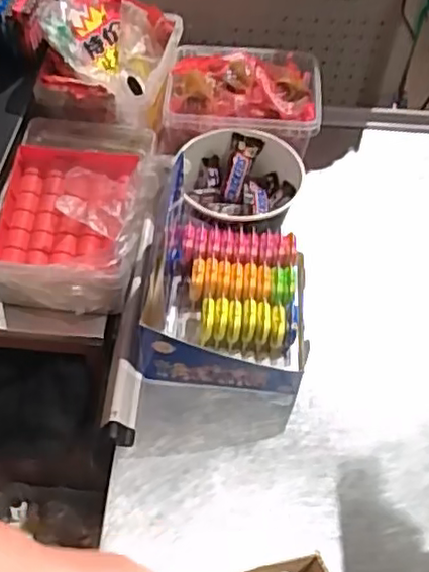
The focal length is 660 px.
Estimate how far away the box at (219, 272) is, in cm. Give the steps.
Edge pixels: (181, 151), (179, 384)
Physical span ≈ 25.9 cm
Apparent span = sqrt((181 - 179)^2 + (384 - 151)^2) = 233 px
Distance from the camera = focal length * physical span / apparent span = 660 * 25.9 / 233 = 73.4 cm
